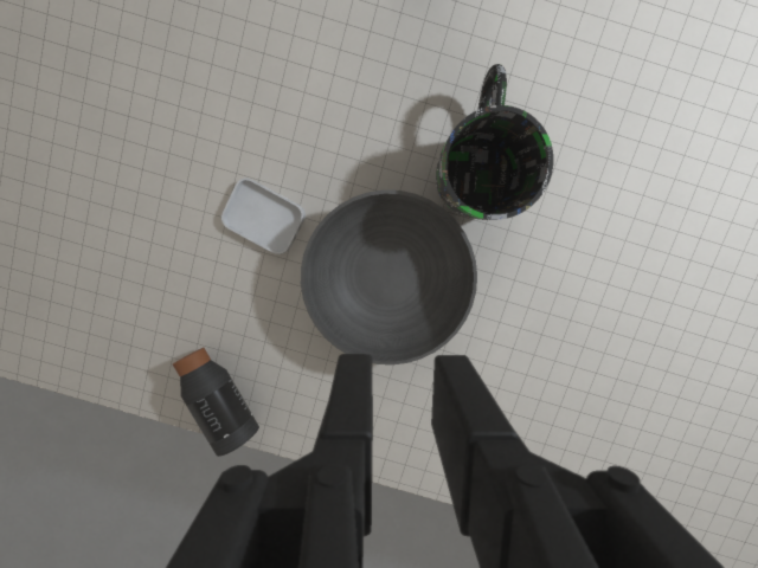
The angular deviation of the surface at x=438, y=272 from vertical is 54 deg.
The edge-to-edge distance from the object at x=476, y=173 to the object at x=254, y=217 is 0.12 meters.
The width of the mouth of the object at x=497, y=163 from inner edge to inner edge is 0.07 meters.
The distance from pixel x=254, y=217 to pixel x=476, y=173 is 0.21 meters.
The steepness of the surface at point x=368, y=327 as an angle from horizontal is 42 deg.
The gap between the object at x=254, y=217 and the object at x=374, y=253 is 0.03 meters.
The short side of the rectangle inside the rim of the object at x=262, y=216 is 0.05 meters.
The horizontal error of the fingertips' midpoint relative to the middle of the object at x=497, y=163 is 0.12 meters.
